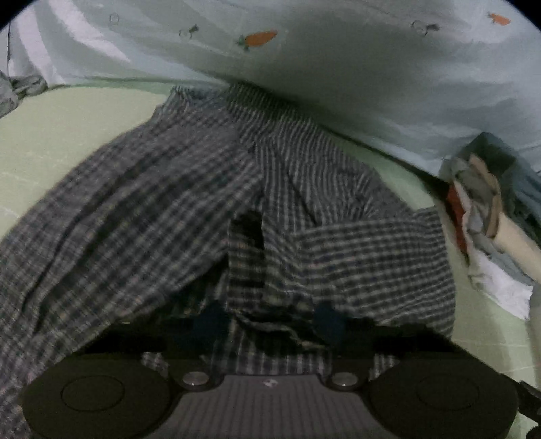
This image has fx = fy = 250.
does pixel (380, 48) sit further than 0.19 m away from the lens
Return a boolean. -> true
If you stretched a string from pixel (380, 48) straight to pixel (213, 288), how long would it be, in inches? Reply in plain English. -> The real-world distance between pixel (380, 48) and pixel (213, 288) is approximately 17 in.
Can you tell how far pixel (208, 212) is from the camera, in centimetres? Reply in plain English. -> From the viewpoint of this photo, pixel (208, 212) is 18 cm away.
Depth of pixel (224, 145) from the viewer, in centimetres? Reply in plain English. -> From the viewpoint of this photo, pixel (224, 145) is 24 cm away.
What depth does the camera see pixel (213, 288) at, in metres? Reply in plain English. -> Pixel (213, 288) is at a depth of 0.17 m.
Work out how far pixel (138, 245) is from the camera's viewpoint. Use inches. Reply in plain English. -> The depth of pixel (138, 245) is 6 in.
